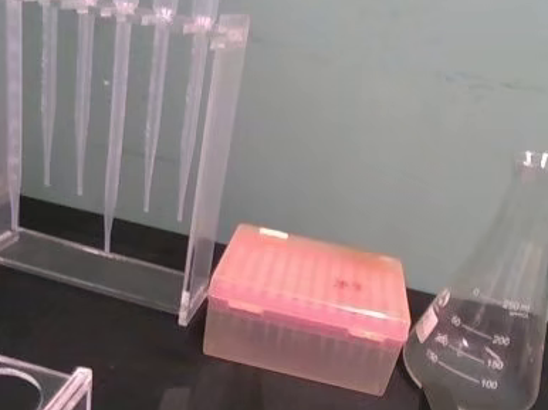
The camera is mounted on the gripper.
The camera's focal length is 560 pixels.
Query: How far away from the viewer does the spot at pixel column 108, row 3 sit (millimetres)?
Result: 314 mm
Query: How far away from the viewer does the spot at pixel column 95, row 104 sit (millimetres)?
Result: 744 mm
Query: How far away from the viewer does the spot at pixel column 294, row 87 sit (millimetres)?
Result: 715 mm
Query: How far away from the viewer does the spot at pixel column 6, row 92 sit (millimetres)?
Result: 347 mm
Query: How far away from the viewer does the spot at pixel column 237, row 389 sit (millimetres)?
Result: 313 mm
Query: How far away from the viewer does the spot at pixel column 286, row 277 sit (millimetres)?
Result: 332 mm
